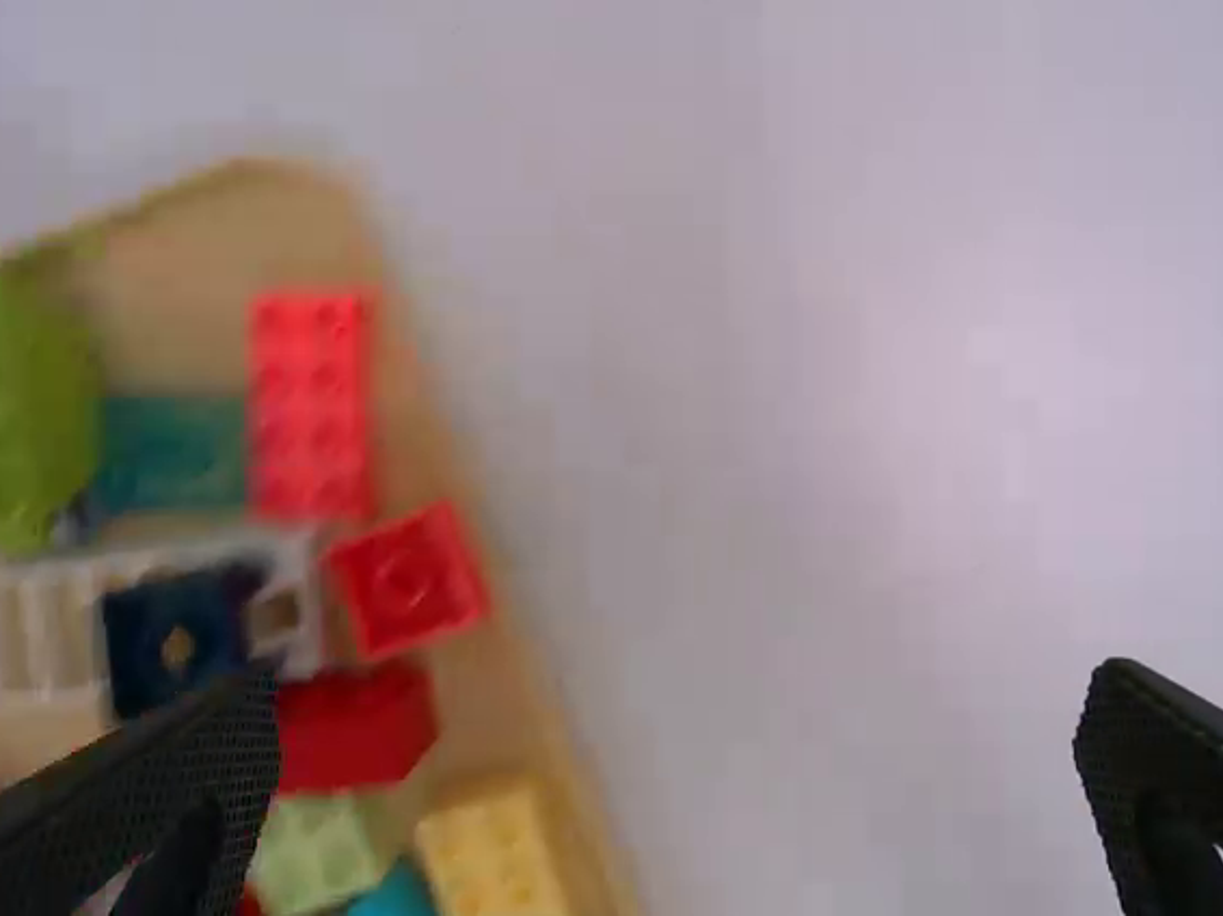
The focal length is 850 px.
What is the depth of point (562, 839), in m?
0.238
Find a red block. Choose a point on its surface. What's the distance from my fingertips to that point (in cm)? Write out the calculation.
Where the fingertips would meet: at (681, 711), depth ≈ 9.5 cm
Red block: at (312, 402), depth ≈ 22.9 cm
Ahead = object depth − fingertip depth = 22.9 − 9.5 = 13.4 cm
Right of the fingertips ≈ -10.0 cm
Down from the fingertips ≈ -3.5 cm
Straight-line distance = √(ahead² + right² + down²) = √(13.4² + (-10.0)² + (-3.5)²) = 17.1 cm
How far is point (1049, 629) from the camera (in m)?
0.234
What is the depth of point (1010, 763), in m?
0.236
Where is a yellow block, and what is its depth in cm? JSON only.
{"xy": [491, 856], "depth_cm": 22.1}
